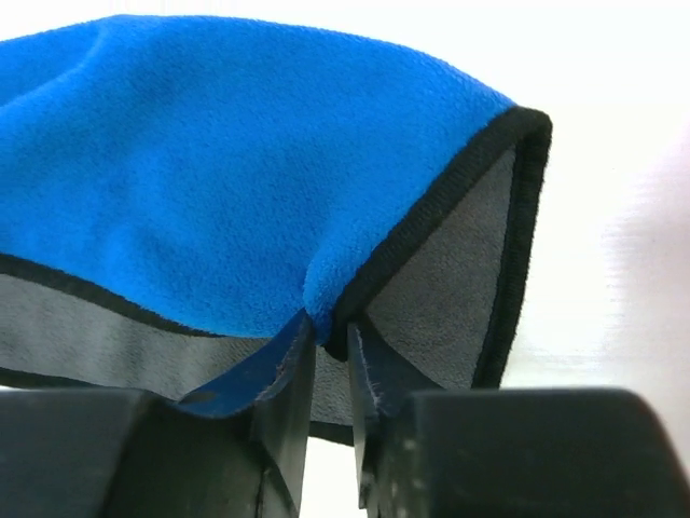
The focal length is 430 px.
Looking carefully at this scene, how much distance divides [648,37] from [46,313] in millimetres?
270

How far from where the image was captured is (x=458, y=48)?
13.8 centimetres

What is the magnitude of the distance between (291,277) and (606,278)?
0.355 ft

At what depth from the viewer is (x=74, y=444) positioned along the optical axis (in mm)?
32

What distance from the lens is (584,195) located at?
0.458 feet

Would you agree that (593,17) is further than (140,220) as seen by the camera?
No

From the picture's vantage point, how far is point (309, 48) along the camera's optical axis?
0.137 meters

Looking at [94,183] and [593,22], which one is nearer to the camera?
[593,22]

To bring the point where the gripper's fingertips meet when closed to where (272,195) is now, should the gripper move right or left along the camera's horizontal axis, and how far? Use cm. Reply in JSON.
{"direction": "left", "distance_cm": 2.1}

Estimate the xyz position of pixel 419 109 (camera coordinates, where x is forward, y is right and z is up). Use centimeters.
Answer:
(12.9, 2.2, 4.6)

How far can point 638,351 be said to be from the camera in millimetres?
148

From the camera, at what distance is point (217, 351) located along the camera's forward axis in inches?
7.35

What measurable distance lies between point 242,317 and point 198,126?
70 mm

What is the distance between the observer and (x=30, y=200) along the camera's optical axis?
16.8 cm

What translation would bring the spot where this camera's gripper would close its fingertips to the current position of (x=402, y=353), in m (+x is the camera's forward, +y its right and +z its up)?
(0.015, 0.027, -0.016)

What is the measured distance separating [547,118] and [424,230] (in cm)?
5.2

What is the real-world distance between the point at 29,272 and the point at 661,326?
0.811 feet

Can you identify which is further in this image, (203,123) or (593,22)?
(203,123)

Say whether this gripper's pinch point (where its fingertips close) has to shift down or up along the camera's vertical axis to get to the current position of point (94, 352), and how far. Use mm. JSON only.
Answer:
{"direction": "down", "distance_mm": 25}

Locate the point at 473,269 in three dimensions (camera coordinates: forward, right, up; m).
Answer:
(0.153, 0.045, -0.003)

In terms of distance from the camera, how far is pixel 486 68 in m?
0.137

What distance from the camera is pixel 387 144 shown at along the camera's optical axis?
0.134 metres

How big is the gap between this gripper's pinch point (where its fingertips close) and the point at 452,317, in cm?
4.5

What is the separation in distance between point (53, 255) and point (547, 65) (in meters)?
0.199

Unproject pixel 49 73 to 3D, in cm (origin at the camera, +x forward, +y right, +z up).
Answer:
(15.5, -10.9, 6.9)
